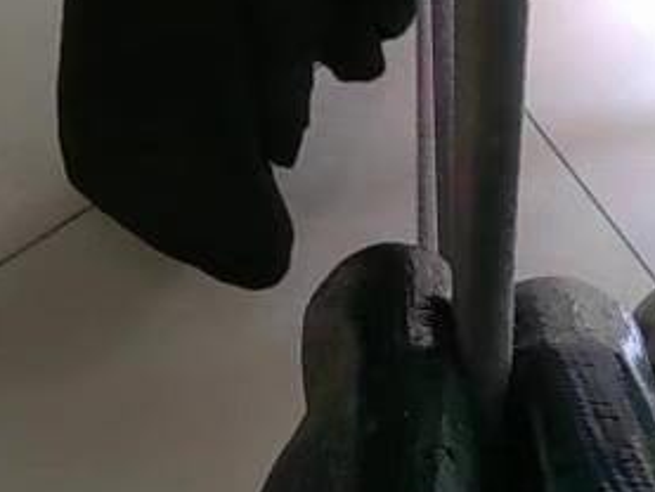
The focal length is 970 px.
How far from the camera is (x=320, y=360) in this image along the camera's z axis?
81 mm

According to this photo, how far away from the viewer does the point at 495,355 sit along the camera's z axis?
73 millimetres

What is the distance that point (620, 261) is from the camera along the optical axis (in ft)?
2.687

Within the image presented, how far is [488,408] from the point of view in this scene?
74 millimetres

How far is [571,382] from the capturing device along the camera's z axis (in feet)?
0.233

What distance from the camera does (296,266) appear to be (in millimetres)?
749

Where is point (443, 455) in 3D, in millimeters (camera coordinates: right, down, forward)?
(8, 15, 67)

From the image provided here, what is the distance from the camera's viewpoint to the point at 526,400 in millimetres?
72

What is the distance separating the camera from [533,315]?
0.078 meters

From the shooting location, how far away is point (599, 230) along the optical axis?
823mm
